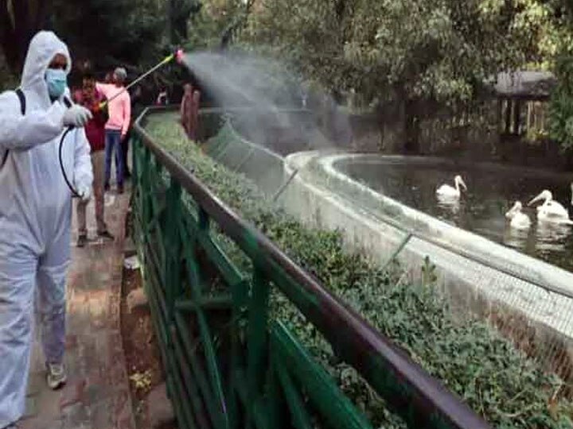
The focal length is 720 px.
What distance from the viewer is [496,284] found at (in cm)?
451

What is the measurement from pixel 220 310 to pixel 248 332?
541 millimetres

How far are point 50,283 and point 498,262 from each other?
10.7 feet

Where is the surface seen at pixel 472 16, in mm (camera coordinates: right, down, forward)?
(4192, -4479, 16250)

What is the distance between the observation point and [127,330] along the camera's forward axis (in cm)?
475

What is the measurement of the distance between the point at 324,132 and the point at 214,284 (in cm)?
2443

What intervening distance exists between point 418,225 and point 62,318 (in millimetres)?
4342

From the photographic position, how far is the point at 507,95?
20.5m

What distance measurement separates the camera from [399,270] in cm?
333

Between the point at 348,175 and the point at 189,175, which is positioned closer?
the point at 189,175

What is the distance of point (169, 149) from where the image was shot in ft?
18.5

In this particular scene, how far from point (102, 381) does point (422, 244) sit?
7.47 feet

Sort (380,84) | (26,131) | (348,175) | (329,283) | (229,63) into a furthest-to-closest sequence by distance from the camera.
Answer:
(229,63), (380,84), (348,175), (26,131), (329,283)

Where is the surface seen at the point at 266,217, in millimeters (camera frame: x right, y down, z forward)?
(-93, 13, 3318)

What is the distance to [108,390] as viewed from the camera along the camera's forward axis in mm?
3635

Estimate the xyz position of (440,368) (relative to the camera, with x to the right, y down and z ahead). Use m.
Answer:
(0.38, 0.38, 1.76)

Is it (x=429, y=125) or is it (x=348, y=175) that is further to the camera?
(x=429, y=125)

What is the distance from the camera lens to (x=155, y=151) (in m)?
3.79

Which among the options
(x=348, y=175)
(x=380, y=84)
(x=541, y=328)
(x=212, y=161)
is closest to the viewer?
(x=541, y=328)

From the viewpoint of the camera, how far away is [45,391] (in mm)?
3643

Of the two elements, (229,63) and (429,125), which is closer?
(429,125)

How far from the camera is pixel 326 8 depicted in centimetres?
1866

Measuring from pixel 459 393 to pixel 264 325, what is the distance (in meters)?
0.48
